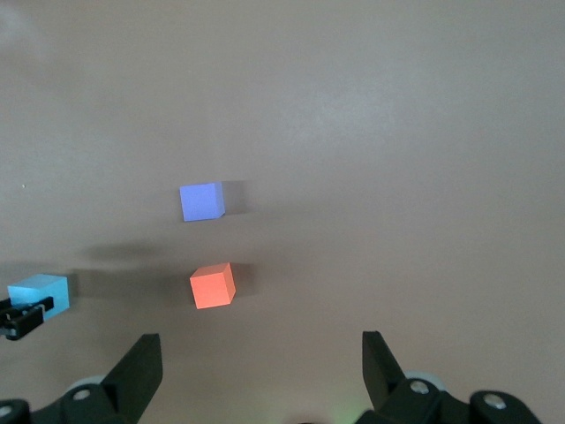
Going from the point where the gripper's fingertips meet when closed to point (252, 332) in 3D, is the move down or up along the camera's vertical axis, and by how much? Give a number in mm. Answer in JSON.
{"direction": "down", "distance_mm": 181}

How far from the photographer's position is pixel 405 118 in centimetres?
60.7

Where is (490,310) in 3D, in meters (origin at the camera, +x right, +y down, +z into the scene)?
(0.402, 0.190, 0.661)

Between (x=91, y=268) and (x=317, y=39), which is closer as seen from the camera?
(x=317, y=39)

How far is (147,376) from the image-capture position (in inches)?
5.41

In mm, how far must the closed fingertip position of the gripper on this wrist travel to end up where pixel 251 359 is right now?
589

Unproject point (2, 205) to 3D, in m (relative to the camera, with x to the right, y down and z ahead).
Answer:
(-0.553, -0.016, 0.662)

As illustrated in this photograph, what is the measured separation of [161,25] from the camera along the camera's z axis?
0.59m

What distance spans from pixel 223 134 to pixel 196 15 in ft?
0.68

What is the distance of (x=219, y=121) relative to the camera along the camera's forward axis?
2.033 feet

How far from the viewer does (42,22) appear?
0.60 meters

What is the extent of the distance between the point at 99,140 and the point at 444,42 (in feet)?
2.11

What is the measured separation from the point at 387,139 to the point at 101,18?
0.55 meters

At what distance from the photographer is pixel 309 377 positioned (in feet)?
2.30

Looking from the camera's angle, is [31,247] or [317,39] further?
[31,247]

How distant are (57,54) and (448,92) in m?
0.70

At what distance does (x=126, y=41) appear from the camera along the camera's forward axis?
60.2 cm

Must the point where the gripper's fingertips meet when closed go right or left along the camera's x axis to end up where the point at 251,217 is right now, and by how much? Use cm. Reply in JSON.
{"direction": "left", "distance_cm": 5.3}

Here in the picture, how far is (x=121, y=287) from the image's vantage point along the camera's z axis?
0.68 meters

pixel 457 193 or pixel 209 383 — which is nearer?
pixel 457 193

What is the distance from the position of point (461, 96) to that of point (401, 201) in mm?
210

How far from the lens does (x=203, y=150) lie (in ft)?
2.06

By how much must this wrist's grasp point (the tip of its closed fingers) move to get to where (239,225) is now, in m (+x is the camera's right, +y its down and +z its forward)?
(-0.075, -0.036, 0.487)

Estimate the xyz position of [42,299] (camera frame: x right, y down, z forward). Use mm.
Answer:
(-420, 149, 588)

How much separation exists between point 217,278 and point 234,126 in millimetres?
275
